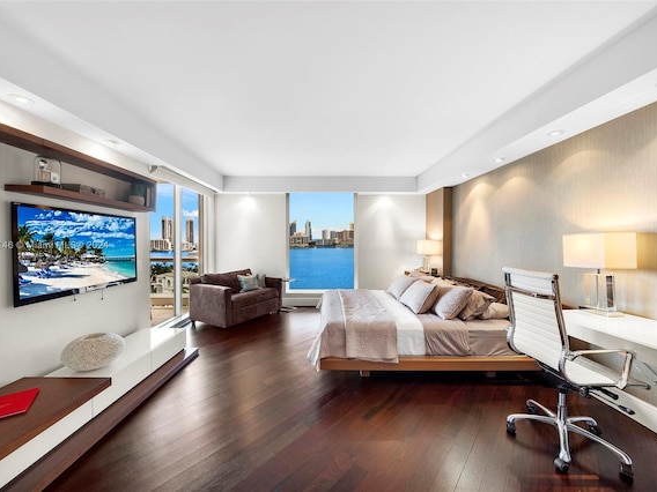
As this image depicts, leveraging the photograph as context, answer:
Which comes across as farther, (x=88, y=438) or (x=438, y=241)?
(x=438, y=241)

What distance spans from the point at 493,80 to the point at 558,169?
4.51 ft

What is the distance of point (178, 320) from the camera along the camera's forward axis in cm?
459

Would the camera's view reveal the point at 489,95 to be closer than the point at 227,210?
Yes

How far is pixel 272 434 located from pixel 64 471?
1217 millimetres

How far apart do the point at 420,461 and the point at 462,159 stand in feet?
11.3

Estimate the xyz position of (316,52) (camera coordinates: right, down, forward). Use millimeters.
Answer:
(-79, -1285, 1846)

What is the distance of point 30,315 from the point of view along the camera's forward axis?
2.10 m

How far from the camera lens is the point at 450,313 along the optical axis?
2875 millimetres

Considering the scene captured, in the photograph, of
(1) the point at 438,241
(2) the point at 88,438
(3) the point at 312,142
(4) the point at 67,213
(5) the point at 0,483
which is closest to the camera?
(5) the point at 0,483

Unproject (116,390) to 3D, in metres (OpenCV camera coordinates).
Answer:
(-1.67, 1.15, 2.21)

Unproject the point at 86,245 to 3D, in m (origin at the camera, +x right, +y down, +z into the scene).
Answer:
(-2.19, -0.01, 2.54)

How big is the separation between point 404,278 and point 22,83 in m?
4.12

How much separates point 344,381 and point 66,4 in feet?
10.8

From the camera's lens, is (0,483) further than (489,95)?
No

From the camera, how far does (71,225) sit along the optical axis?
2400 millimetres

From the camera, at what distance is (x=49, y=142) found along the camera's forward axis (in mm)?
2086

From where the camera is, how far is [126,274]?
308 centimetres

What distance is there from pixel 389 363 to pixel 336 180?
3778 mm

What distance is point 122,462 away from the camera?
175 centimetres

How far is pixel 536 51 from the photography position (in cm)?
182

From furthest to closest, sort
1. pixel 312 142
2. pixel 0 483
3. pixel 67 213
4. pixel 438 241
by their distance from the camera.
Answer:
pixel 438 241
pixel 312 142
pixel 67 213
pixel 0 483

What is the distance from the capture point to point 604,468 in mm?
1703
